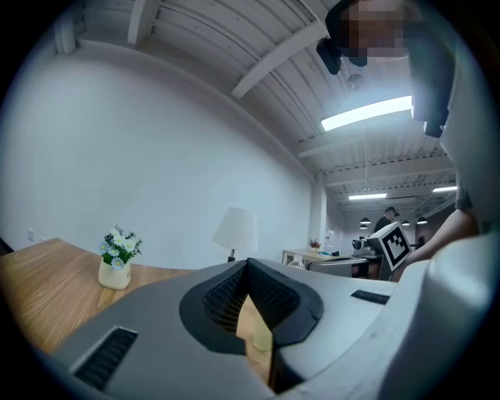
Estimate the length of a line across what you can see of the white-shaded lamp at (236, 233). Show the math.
Real size ≈ 18.0 cm
Edge pixels: (214, 234), (256, 233)
Apparent size = √((256 - 214)² + (234 - 233)²) = 42 px
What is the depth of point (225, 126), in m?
1.330
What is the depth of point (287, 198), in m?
2.029
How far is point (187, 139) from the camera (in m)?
1.057
